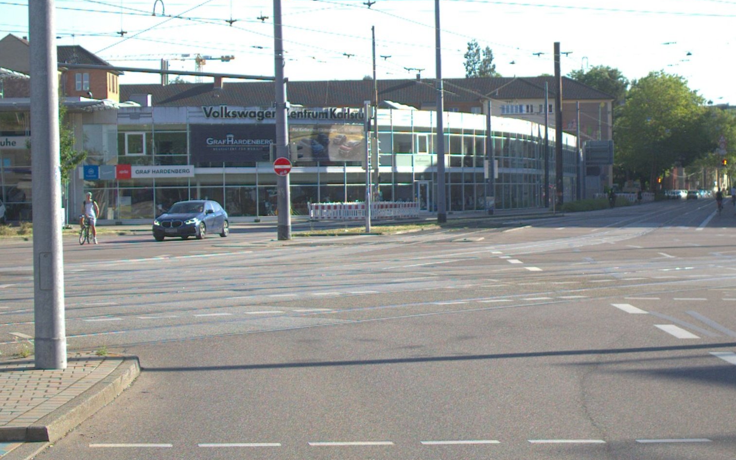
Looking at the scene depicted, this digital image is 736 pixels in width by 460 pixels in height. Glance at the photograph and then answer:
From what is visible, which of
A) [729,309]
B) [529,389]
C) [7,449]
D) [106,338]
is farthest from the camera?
[729,309]

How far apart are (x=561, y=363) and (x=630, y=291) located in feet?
31.2

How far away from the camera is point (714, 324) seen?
19.8 metres

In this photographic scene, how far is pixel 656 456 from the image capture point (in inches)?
405

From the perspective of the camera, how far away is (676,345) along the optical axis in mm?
17596

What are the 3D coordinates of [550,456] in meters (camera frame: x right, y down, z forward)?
(1.12, 1.38, 10.21)

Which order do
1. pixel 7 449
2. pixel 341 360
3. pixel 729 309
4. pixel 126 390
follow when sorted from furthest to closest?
pixel 729 309, pixel 341 360, pixel 126 390, pixel 7 449

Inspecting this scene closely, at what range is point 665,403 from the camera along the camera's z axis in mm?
12975

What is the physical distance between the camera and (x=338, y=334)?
18.4 meters

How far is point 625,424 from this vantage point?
11.7 metres

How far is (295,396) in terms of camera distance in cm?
1308

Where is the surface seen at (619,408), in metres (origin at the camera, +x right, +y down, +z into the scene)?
(1.92, 1.35, 12.73)

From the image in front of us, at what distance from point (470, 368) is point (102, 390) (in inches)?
161

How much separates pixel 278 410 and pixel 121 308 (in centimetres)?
1102

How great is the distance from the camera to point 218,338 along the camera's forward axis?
17.9 metres

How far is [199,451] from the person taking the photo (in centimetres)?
1031

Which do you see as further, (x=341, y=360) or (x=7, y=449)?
(x=341, y=360)

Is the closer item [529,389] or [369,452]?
[369,452]

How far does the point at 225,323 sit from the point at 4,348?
3.76 m

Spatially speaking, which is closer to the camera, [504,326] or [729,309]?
[504,326]

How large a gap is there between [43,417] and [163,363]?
446 centimetres

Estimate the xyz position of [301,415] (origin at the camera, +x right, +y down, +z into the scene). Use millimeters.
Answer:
(-479, 1328, 11992)

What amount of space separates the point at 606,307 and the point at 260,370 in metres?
8.33
